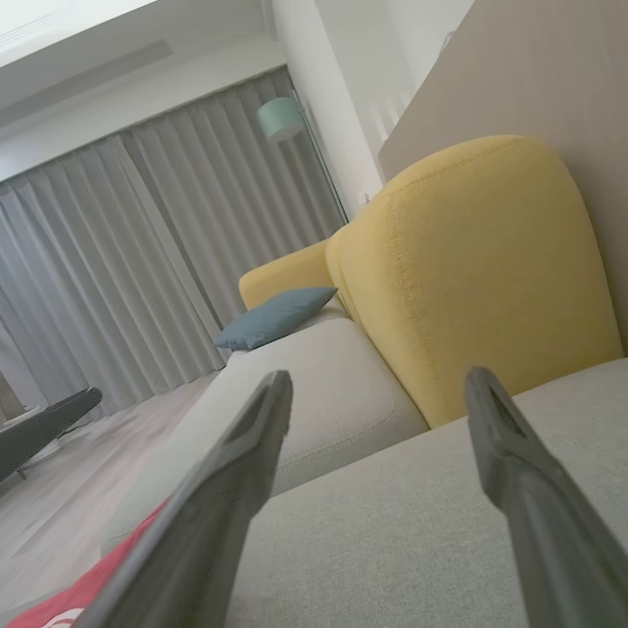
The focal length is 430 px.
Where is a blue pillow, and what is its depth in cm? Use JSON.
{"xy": [269, 321], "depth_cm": 176.5}
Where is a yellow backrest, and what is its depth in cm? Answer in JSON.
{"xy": [463, 262], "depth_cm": 57.1}
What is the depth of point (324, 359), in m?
1.075
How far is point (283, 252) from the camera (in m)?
3.711
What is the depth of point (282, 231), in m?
3.678
